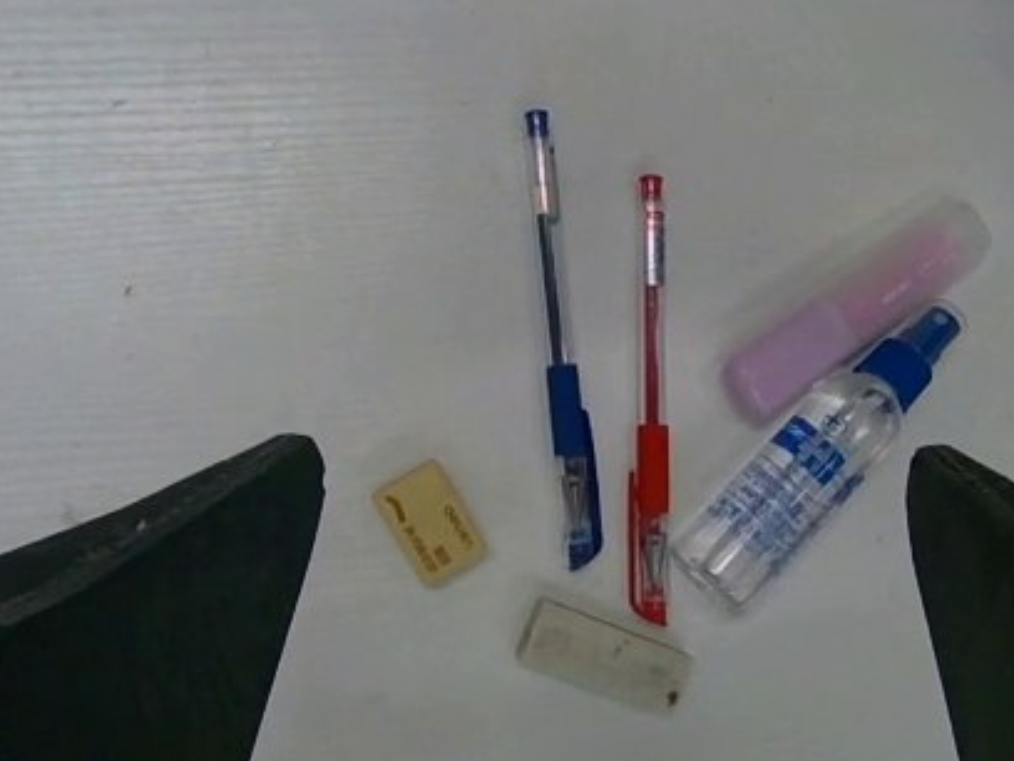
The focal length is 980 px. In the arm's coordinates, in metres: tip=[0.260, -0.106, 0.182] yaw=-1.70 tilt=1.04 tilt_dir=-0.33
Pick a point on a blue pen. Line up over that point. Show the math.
Blue pen: pixel (557, 334)
Spot straight below the gripper: (461, 465)
Gap right in the picture ≈ 0.028 m
Gap up in the picture ≈ 0.042 m
Picture right, in the arm's axes = (cos(yaw), sin(yaw)) = (cos(-1.70), sin(-1.70)) = (-0.129, -0.992)
Picture up, in the arm's axes = (-sin(yaw), cos(yaw)) = (0.992, -0.129)
Move = gap right * picture right + gap up * picture up = 0.028 * (-0.129, -0.992) + 0.042 * (0.992, -0.129) = (0.038, -0.033) m
New position = tip + move = (0.260, -0.106) + (0.038, -0.033) = (0.298, -0.139) m
Distance to move = sqrt(0.038^2 + (-0.033)^2) = 0.050 m
Lined up already (within 0.02 m)? 0.050 >= 0.02, so no
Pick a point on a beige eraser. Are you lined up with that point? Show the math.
Beige eraser: pixel (431, 521)
Spot straight below the gripper: (461, 465)
Gap right in the picture ≈ -0.010 m
Gap up in the picture ≈ -0.016 m
Picture right, in the arm's axes = (cos(yaw), sin(yaw)) = (cos(-1.70), sin(-1.70)) = (-0.129, -0.992)
Picture up, in the arm's axes = (-sin(yaw), cos(yaw)) = (0.992, -0.129)
Move = gap right * picture right + gap up * picture up = -0.010 * (-0.129, -0.992) + (-0.016) * (0.992, -0.129) = (-0.015, 0.012) m
New position = tip + move = (0.260, -0.106) + (-0.015, 0.012) = (0.245, -0.094) m
Distance to move = sqrt((-0.015)^2 + 0.012^2) = 0.019 m
Lined up (within 0.02 m)? 0.019 < 0.02, so yes
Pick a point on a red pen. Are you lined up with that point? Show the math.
Red pen: pixel (649, 396)
Spot straight below the gripper: (461, 465)
Gap right in the picture ≈ 0.060 m
Gap up in the picture ≈ 0.023 m
Picture right, in the arm's axes = (cos(yaw), sin(yaw)) = (cos(-1.70), sin(-1.70)) = (-0.129, -0.992)
Picture up, in the arm's axes = (-sin(yaw), cos(yaw)) = (0.992, -0.129)
Move = gap right * picture right + gap up * picture up = 0.060 * (-0.129, -0.992) + 0.023 * (0.992, -0.129) = (0.015, -0.062) m
New position = tip + move = (0.260, -0.106) + (0.015, -0.062) = (0.275, -0.168) m
Distance to move = sqrt(0.015^2 + (-0.062)^2) = 0.064 m
Lined up (within 0.02 m)? 0.064 >= 0.02, so no
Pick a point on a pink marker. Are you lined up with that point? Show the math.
Pink marker: pixel (853, 309)
Spot straight below the gripper: (461, 465)
Gap right in the picture ≈ 0.129 m
Gap up in the picture ≈ 0.054 m
Picture right, in the arm's axes = (cos(yaw), sin(yaw)) = (cos(-1.70), sin(-1.70)) = (-0.129, -0.992)
Picture up, in the arm's axes = (-sin(yaw), cos(yaw)) = (0.992, -0.129)
Move = gap right * picture right + gap up * picture up = 0.129 * (-0.129, -0.992) + 0.054 * (0.992, -0.129) = (0.037, -0.135) m
New position = tip + move = (0.260, -0.106) + (0.037, -0.135) = (0.297, -0.241) m
Distance to move = sqrt(0.037^2 + (-0.135)^2) = 0.140 m
Lined up (within 0.02 m)? 0.140 >= 0.02, so no
